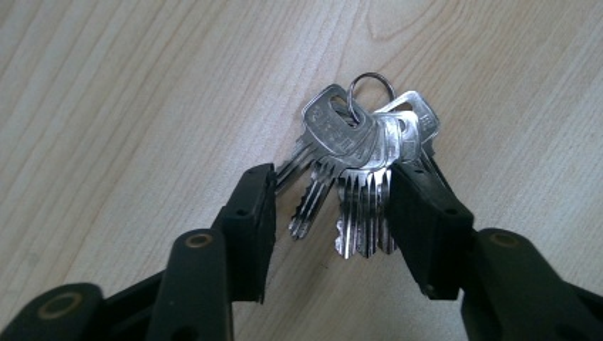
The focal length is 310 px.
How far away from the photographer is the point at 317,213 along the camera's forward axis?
116 mm

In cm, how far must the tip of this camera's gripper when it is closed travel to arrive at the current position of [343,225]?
1.4

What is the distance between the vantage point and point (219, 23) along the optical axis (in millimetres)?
118

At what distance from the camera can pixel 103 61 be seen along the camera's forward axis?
0.121m

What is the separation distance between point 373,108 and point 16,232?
15.0 centimetres

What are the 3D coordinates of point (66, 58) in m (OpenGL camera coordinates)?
(-0.094, 0.045, -0.122)

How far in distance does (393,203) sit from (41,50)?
0.147 m

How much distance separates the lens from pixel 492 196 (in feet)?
0.368

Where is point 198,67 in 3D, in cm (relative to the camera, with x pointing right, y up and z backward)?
(-4.0, 4.0, -11.9)

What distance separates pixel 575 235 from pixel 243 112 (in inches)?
5.07

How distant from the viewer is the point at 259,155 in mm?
118

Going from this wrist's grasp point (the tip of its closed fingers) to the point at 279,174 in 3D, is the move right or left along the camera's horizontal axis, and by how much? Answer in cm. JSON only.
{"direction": "left", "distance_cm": 1.8}

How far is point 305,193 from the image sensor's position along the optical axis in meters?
0.116

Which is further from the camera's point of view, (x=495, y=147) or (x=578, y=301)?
(x=495, y=147)

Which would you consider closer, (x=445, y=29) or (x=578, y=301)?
(x=578, y=301)

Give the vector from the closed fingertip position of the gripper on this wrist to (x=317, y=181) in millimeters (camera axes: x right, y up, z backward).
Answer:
(-4, 4, -2)

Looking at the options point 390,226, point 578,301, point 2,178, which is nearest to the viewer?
point 578,301

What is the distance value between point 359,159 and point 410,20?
56 mm

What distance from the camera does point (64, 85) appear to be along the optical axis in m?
0.122

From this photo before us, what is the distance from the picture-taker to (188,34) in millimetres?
119

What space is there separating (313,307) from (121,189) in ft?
0.287

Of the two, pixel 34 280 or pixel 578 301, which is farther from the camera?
pixel 34 280

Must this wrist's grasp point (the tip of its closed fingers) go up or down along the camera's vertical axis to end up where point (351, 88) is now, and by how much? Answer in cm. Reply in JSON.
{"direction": "up", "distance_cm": 3.8}

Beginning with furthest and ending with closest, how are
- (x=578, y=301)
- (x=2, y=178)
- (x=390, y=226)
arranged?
(x=2, y=178), (x=390, y=226), (x=578, y=301)

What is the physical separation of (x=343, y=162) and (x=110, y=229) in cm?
9.5

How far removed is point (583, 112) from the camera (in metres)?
0.110

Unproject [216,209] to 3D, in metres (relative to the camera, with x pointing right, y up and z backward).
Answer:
(-0.033, -0.015, -0.118)
